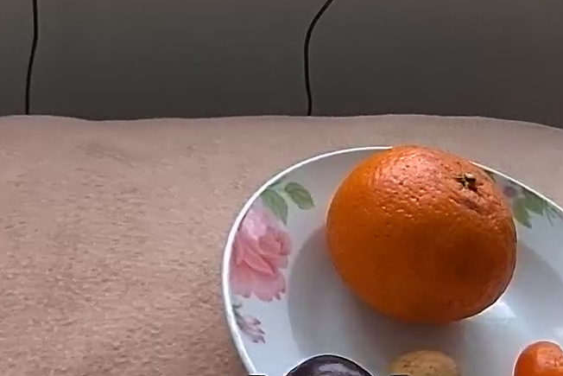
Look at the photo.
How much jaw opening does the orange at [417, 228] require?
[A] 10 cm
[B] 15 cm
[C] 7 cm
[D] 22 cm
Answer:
C
